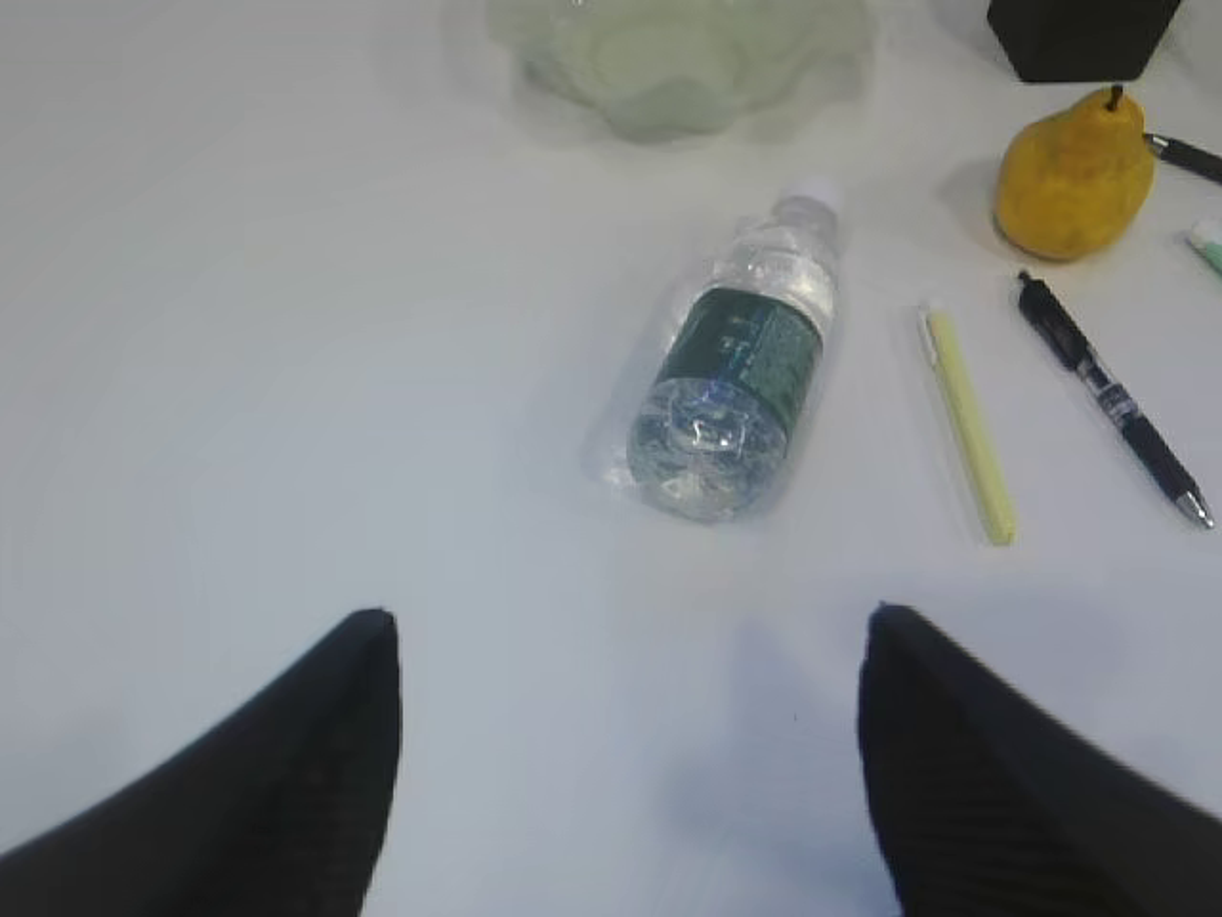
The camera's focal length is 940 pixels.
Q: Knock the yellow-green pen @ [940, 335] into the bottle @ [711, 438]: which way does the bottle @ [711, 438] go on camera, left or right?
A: left
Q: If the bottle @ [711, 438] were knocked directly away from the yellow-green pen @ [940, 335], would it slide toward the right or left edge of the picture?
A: left
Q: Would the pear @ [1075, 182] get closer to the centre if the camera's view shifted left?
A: no
